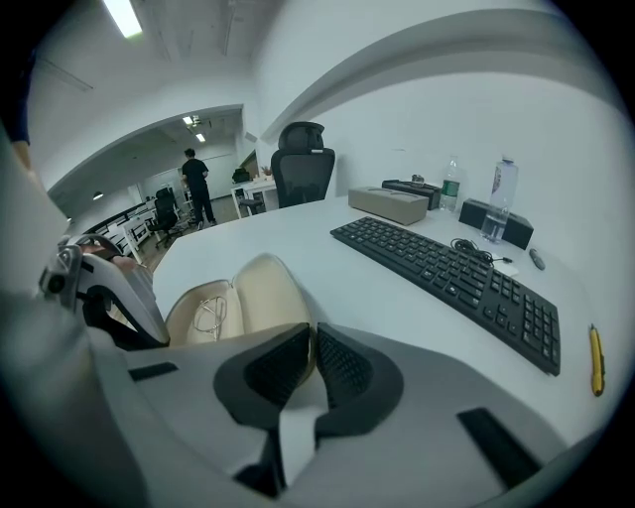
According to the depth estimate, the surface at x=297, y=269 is 0.25 m from the camera.
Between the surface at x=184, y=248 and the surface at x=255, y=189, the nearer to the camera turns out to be the surface at x=184, y=248.
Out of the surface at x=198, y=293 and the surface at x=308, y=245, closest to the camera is the surface at x=198, y=293.
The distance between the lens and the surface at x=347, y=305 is 0.18 m.
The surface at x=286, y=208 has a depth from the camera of 0.59 m.
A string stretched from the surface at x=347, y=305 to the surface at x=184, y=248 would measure 0.48 m.
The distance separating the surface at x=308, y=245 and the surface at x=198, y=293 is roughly 0.22 m.
